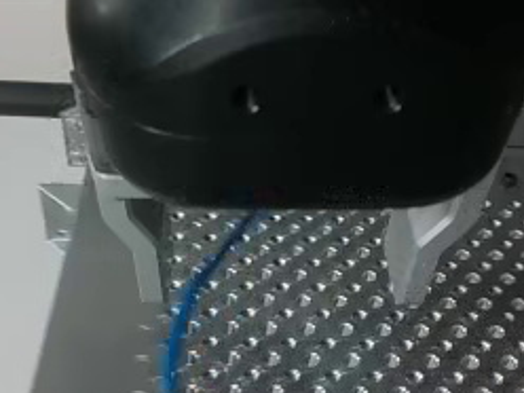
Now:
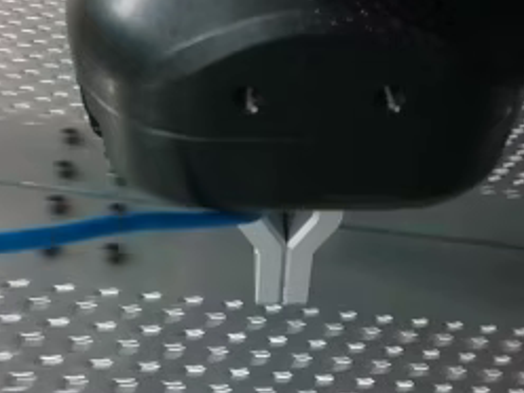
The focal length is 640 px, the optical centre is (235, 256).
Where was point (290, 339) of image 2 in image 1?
out of view
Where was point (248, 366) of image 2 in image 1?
out of view
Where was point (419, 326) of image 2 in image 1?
out of view
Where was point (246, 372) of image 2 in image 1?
out of view
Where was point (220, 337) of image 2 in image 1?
out of view
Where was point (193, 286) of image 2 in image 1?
out of view
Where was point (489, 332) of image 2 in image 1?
out of view
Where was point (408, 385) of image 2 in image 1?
out of view
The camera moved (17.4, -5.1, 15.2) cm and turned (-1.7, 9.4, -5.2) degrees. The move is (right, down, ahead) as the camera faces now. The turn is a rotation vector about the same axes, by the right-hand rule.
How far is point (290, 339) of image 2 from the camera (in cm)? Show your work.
Same point in image 1: out of view, so can't triangulate
Depth ≈ 30.3 cm
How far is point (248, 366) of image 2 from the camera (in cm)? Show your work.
Same point in image 1: out of view, so can't triangulate
Depth ≈ 28.5 cm
